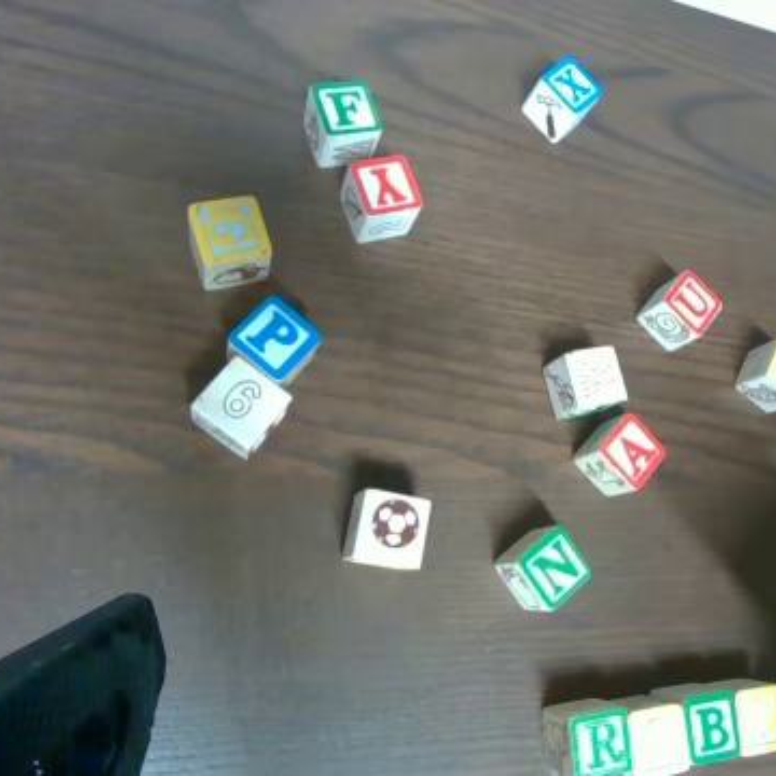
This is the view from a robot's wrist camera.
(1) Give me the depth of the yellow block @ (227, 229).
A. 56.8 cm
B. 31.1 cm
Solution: B
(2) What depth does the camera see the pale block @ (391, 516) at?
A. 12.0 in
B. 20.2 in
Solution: A
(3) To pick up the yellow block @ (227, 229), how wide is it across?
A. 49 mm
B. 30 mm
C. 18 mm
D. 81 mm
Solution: B
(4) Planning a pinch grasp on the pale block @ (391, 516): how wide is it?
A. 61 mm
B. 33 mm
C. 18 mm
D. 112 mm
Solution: B
